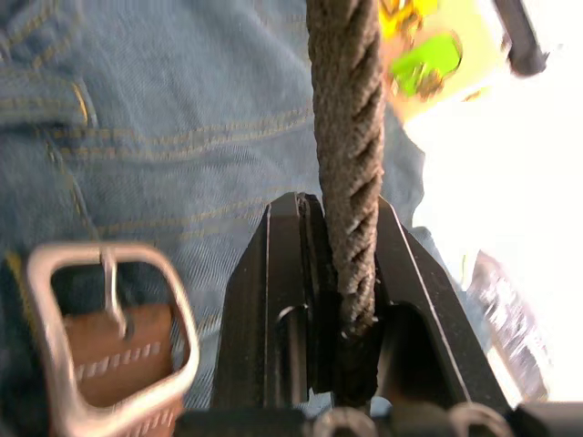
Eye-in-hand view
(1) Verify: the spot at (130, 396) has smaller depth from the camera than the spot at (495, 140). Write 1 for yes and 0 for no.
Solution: 1
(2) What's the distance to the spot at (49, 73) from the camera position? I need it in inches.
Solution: 4.7 inches.
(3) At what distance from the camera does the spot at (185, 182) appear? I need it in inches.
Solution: 5.9 inches.
